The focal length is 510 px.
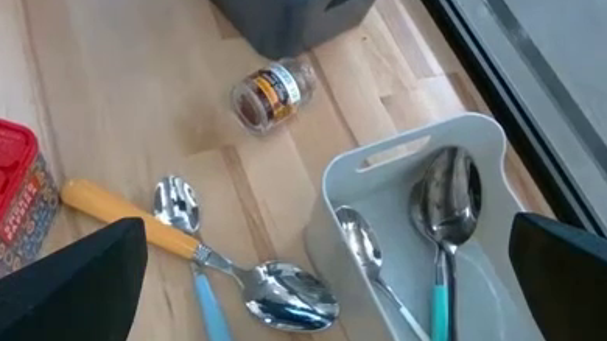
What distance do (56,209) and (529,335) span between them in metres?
0.328

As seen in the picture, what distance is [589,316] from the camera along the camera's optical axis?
8.6cm

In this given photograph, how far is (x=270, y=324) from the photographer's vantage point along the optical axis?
0.313 m

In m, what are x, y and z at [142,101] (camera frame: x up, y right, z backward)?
(0.051, -0.120, -0.373)

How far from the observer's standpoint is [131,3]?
0.414m

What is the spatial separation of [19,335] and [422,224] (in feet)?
1.030

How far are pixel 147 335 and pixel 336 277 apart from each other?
0.118 m

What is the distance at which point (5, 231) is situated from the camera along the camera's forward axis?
0.252 meters

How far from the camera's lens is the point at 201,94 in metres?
0.388

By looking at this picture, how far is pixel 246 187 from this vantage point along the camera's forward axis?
1.184 feet

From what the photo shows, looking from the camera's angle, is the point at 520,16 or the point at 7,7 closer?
the point at 7,7

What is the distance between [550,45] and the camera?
1.809m

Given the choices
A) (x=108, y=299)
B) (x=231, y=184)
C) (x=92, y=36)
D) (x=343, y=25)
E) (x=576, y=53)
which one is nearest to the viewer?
(x=108, y=299)

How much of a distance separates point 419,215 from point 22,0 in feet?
1.140

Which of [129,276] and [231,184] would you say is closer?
[129,276]

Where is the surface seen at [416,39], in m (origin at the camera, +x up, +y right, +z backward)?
(0.121, 0.104, -0.469)

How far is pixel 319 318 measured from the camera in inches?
12.09

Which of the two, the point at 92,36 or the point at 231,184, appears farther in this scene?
the point at 92,36

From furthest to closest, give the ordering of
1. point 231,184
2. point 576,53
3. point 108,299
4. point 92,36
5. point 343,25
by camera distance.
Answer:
point 576,53 → point 343,25 → point 92,36 → point 231,184 → point 108,299

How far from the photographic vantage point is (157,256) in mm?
325

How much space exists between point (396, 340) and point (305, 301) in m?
0.071

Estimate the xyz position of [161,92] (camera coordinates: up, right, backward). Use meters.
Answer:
(0.059, -0.108, -0.380)

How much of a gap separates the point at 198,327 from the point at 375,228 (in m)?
0.138
